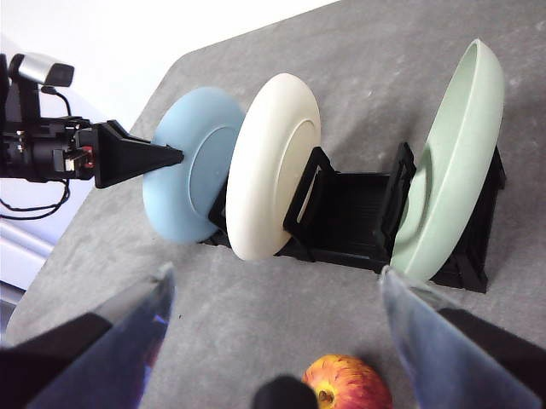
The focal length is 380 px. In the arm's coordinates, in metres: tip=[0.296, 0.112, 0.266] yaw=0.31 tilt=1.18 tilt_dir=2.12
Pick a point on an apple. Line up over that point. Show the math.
Apple: pixel (342, 381)
Spot straight below the gripper: below the picture
Gap right in the picture ~ -0.050 m
Gap up in the picture ~ 0.027 m
Picture right, in the arm's axes = (cos(yaw), sin(yaw)) = (cos(0.31), sin(0.31)) = (0.952, 0.305)
Picture up, in the arm's axes = (-sin(yaw), cos(yaw)) = (-0.305, 0.952)
Move = gap right * picture right + gap up * picture up = -0.050 * (0.952, 0.305) + 0.027 * (-0.305, 0.952) = (-0.056, 0.010) m
Target = tip + move = (0.296, 0.112) + (-0.056, 0.010) = (0.240, 0.122) m
Distance to move = sqrt((-0.056)**2 + 0.010**2) = 0.057 m
Lined up before moving (within 0.02 m)? 0.057 >= 0.02, so no
